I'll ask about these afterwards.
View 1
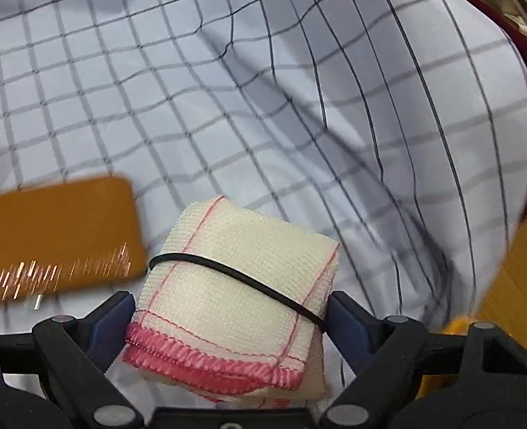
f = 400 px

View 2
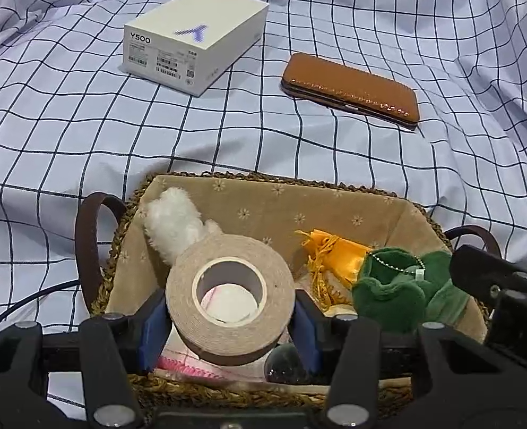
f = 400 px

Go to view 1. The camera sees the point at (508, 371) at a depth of eight centimetres.
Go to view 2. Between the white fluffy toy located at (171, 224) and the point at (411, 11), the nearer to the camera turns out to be the white fluffy toy located at (171, 224).
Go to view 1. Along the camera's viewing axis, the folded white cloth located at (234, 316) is thirteen centimetres out.
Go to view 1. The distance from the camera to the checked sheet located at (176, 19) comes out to thirty-six centimetres.
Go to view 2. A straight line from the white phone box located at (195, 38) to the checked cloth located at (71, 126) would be fourteen centimetres long.
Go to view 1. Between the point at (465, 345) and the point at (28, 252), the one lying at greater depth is the point at (28, 252).
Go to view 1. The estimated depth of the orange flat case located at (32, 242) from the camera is twenty-one centimetres.
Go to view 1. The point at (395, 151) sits twenty-eight centimetres from the camera.
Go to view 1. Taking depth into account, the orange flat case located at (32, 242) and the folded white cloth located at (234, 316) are sixteen centimetres apart.
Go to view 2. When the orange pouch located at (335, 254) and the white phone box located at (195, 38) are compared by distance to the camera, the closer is the orange pouch.
